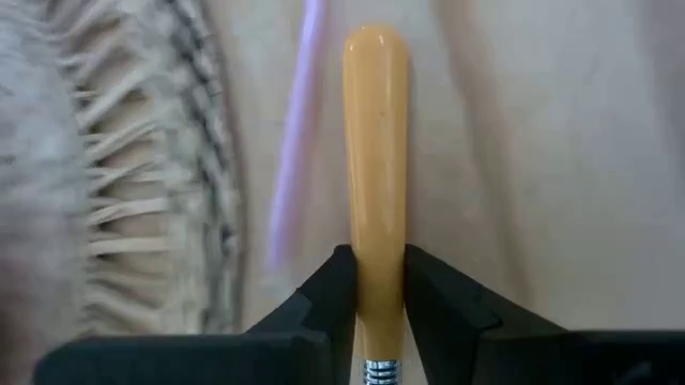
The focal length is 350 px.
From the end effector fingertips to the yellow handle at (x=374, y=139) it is 4.2 cm.
